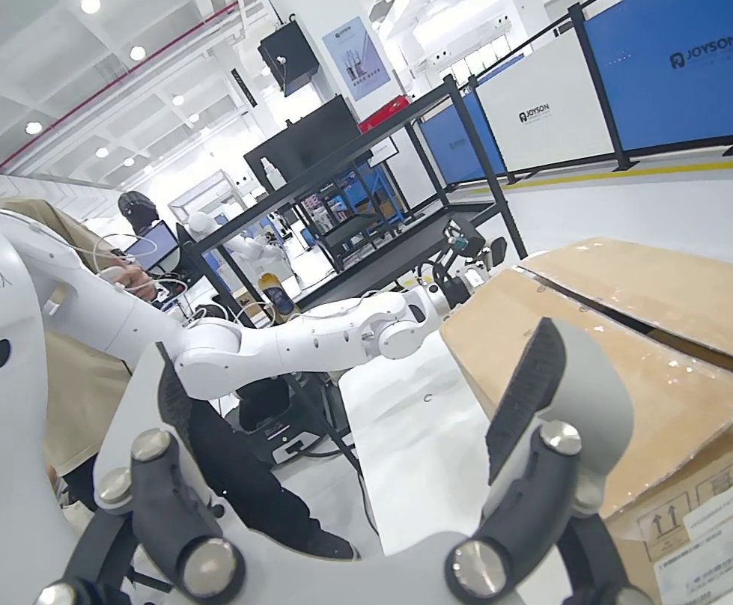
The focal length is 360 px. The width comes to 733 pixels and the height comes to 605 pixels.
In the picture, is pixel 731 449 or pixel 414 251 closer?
pixel 731 449

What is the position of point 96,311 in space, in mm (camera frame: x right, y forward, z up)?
(-370, 480, -17)

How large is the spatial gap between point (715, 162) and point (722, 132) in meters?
0.189

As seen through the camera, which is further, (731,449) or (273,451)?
(273,451)

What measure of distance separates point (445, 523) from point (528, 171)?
3960 millimetres

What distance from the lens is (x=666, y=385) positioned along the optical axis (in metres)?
0.226

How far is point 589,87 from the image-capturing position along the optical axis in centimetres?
256.7

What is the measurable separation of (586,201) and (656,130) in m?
0.634

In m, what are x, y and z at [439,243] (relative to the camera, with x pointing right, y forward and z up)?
(0.193, 1.001, 0.141)

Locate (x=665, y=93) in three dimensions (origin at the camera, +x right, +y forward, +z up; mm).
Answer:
(1838, 2148, 1281)

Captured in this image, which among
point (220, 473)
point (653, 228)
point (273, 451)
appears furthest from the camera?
point (653, 228)

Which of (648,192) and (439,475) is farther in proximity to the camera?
(648,192)

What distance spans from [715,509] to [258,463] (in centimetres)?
95.1

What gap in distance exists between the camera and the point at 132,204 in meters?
1.655

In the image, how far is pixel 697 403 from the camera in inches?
8.02

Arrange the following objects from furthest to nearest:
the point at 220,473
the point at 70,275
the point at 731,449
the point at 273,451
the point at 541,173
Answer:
the point at 541,173 → the point at 273,451 → the point at 220,473 → the point at 70,275 → the point at 731,449

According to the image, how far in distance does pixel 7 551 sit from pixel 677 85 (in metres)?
3.169

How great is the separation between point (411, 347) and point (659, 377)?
0.385 meters

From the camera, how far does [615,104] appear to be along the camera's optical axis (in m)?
2.469

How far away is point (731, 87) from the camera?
181.3 cm

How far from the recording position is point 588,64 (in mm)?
2460

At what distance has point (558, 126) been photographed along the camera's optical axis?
2.998 metres

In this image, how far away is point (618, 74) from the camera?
2.323 m
